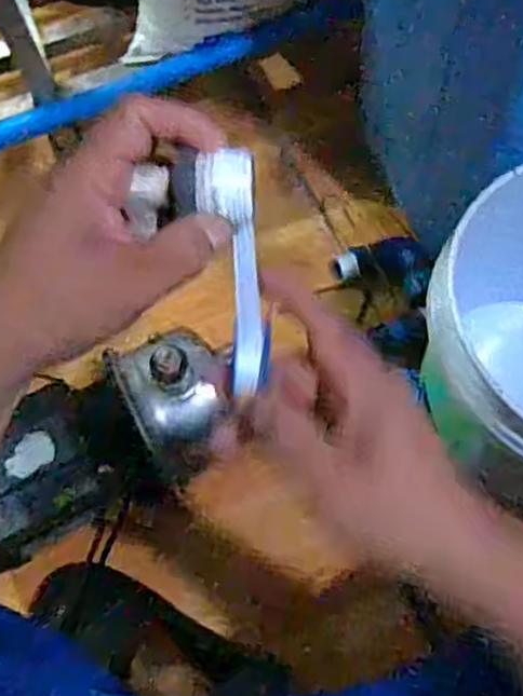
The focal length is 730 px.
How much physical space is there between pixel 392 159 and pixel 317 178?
0.13 metres

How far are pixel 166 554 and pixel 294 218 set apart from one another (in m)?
0.47

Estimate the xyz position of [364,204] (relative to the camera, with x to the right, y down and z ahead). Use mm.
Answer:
(141, -197, 980)

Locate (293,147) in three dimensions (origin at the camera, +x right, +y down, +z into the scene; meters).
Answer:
(0.047, -0.293, 1.032)

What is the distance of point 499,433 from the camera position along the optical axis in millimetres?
629

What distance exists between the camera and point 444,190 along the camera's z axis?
90.8 centimetres

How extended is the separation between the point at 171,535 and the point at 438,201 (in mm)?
515

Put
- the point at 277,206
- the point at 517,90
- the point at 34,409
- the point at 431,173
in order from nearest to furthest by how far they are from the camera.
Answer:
the point at 34,409, the point at 517,90, the point at 431,173, the point at 277,206

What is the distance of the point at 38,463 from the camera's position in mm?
714

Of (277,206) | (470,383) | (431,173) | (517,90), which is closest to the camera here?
(470,383)

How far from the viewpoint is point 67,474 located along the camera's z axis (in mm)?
726

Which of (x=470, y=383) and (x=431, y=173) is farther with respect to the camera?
(x=431, y=173)

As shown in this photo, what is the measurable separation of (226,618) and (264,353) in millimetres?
574

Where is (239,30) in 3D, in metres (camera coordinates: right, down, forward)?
(-0.028, -0.406, 0.885)

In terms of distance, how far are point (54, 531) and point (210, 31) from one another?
596 millimetres

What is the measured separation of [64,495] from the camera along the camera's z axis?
71.5cm

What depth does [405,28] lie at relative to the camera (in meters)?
0.85

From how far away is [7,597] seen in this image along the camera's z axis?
828mm

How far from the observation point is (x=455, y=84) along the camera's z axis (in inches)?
33.76

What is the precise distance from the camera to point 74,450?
2.392 ft

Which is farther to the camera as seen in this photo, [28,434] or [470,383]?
[28,434]

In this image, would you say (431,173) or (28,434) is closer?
(28,434)

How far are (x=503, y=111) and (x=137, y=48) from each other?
46.7cm
